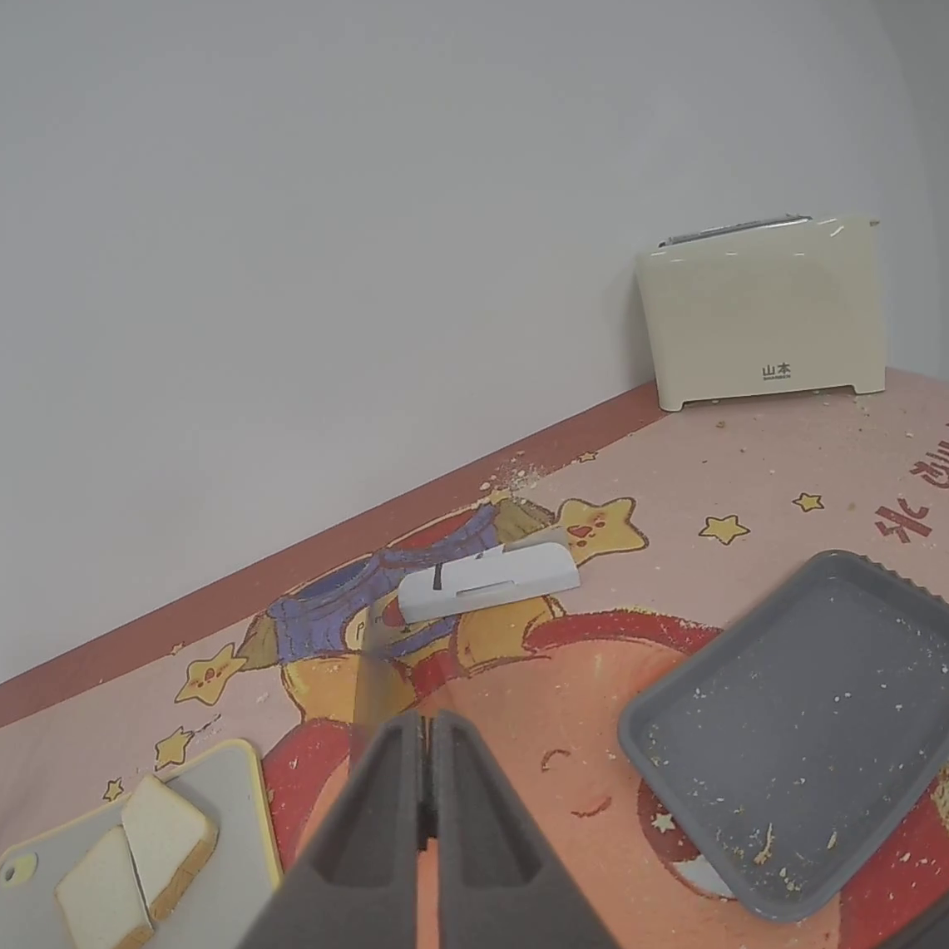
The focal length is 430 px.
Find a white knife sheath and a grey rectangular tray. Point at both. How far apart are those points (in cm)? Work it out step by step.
White knife sheath: at (489, 580), depth ≈ 26.1 cm
Grey rectangular tray: at (804, 733), depth ≈ 11.6 cm
Offset across the image ≈ 10.8 cm
Depth offset = 26.1 - 11.6 = 14.5 cm
Total distance = √(offset across the image² + depth offset²) = √(10.8² + 14.5²) = 18.1 cm
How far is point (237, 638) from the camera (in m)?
0.335
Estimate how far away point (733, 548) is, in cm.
22.0
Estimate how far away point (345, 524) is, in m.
0.444
